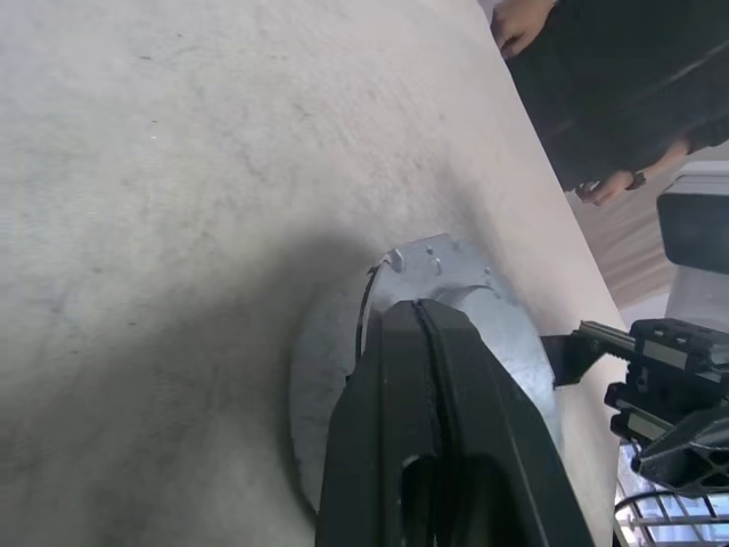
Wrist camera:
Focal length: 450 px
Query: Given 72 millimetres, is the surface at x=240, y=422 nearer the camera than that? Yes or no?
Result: No.
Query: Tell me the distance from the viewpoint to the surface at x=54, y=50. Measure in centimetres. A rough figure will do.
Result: 10 centimetres.
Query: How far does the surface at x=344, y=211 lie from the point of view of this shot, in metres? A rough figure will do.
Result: 0.16 metres.
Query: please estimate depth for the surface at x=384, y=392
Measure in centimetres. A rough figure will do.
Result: 7 centimetres.
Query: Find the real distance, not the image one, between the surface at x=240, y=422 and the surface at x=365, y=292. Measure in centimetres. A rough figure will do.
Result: 4 centimetres.
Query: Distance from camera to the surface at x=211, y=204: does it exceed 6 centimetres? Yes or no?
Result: Yes.
